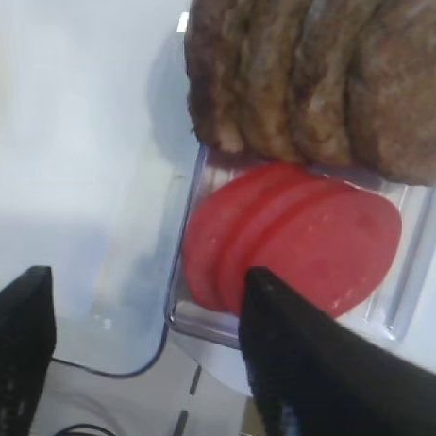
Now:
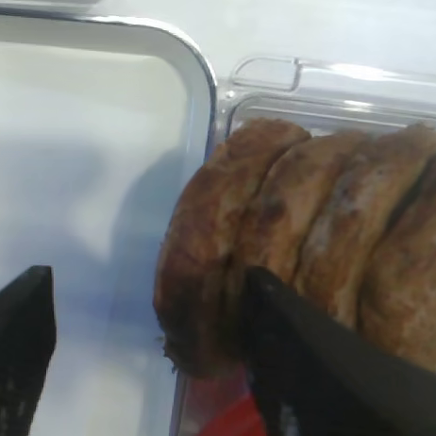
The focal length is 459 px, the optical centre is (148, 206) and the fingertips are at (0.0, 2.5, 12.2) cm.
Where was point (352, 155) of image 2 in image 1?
out of view
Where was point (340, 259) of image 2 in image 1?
[331, 20]
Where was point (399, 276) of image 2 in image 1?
[378, 45]
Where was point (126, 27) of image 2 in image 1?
out of view
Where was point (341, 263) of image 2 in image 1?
[332, 24]
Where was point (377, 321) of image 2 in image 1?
[360, 90]
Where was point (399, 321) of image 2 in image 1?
[376, 84]
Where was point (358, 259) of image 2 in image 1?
[346, 26]
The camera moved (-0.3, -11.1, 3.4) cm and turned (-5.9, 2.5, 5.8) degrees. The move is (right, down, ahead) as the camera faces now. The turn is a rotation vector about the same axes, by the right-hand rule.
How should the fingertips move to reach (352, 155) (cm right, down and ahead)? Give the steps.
Match in image 1: out of view, so can't triangulate
Depth: about 14.1 cm
Right of the camera = (x - centre x) * depth / focal length = (352 - 148) * 14.1 / 459 = 6.3 cm
Down from the camera = (y - centre y) * depth / focal length = (155 - 206) * 14.1 / 459 = -1.6 cm
From the fingertips = (right, down, depth) - fingertips = (6.3, -1.6, 14.1) - (0.0, 2.5, 12.2) = (6.3, -4.1, 1.9) cm
Between the fingers? no
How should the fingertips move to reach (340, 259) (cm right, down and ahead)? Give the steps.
Match in image 1: (331, 20)
Lens distortion: small
Corrected for the turn = (331, 20) rotated by (5.9, -2.5, -5.8) degrees = (294, -52)
Disparity in y = -52 - 259 = -311 px
Pixels from centre = -52 - 206 = -258 px
Depth = (focal length * move down - pixels from centre * move ahead) / disparity = (459 * (-11.1) - (-258) * 3.4) / (-311) = (-5094.9 - (-877.2)) / (-311) = -4217.7 / (-311) = 13.6 cm
Right of the camera = (x - centre x) * depth / focal length = (340 - 148) * 13.6 / 459 = 5.7 cm
Down from the camera = (y - centre y) * depth / focal length = (259 - 206) * 13.6 / 459 = 1.6 cm
From the fingertips = (right, down, depth) - fingertips = (5.7, 1.6, 13.6) - (0.0, 2.5, 12.2) = (5.7, -0.9, 1.4) cm
Between the fingers? no
